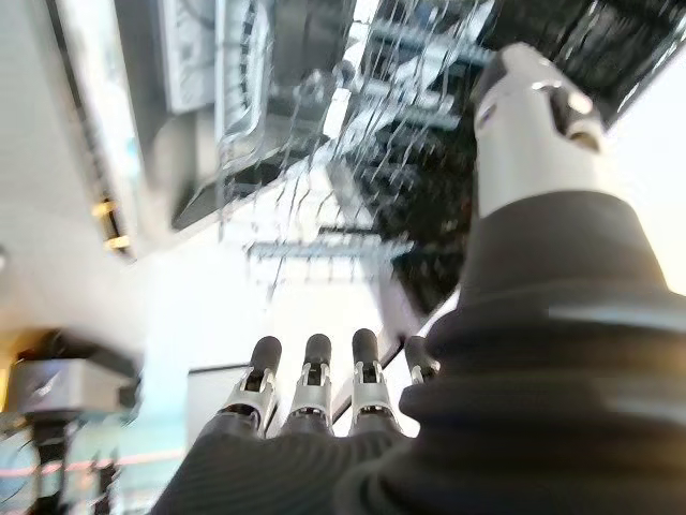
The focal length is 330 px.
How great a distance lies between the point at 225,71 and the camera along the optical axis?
362 millimetres

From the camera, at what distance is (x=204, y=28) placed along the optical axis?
0.337m

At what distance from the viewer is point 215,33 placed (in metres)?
0.341

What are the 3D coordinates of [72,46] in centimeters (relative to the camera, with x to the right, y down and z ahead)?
(-25.7, -20.8, 31.9)

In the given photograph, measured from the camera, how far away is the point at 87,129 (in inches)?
15.12

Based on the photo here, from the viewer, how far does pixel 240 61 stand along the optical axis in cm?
36.0

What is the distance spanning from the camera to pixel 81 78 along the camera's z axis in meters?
0.342

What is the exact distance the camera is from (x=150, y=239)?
0.489 meters

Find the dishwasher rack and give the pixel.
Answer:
(322,161)

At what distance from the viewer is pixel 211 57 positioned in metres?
0.359
